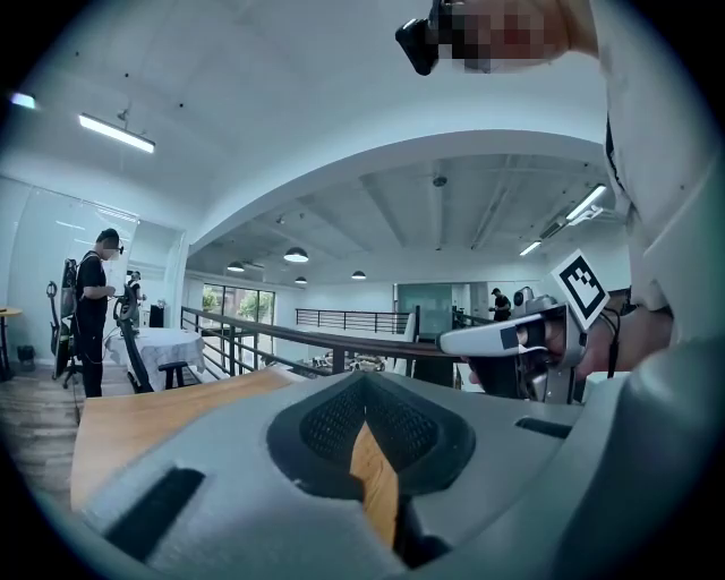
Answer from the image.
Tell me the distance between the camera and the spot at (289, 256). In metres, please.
3.35 m.
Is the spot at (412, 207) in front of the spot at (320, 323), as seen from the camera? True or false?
True.
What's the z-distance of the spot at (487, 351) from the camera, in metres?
0.14 m.
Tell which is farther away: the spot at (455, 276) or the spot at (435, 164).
The spot at (455, 276).
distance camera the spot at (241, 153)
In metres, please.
2.05 m.
